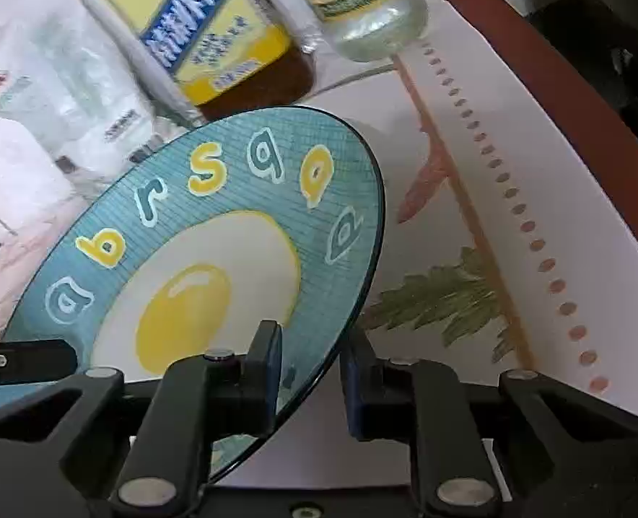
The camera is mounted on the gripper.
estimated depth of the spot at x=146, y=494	2 in.
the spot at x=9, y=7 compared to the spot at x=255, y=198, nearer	The spot at x=255, y=198.
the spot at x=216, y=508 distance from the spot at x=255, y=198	7 in.
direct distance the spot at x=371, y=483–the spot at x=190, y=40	10 in.
